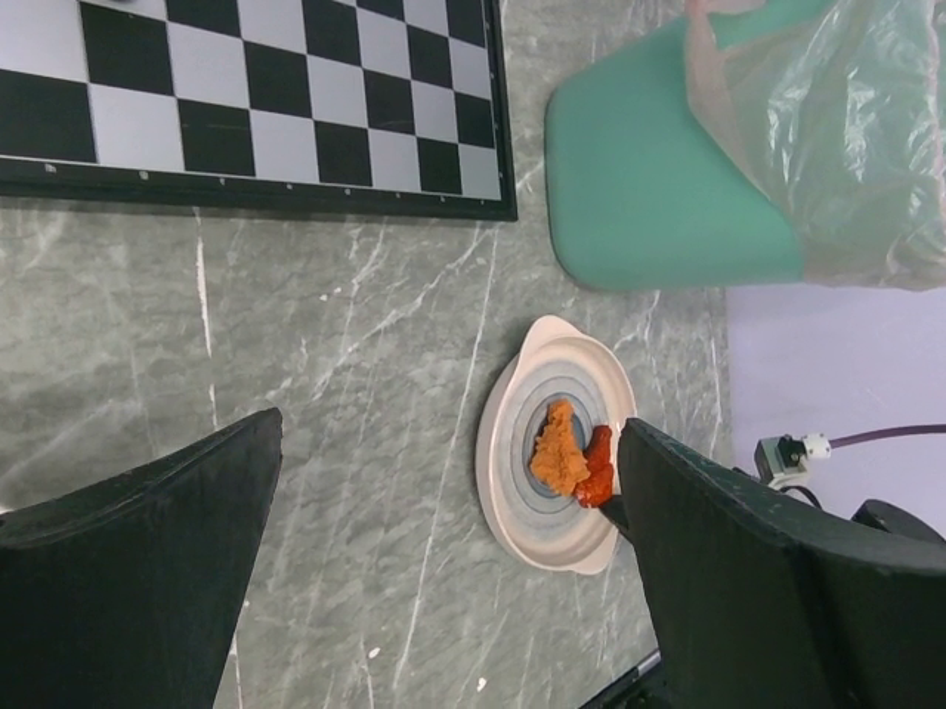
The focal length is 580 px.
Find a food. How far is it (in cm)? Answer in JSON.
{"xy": [556, 464], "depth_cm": 43.8}
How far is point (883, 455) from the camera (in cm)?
62.4
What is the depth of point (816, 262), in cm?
34.8
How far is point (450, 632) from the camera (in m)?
0.409
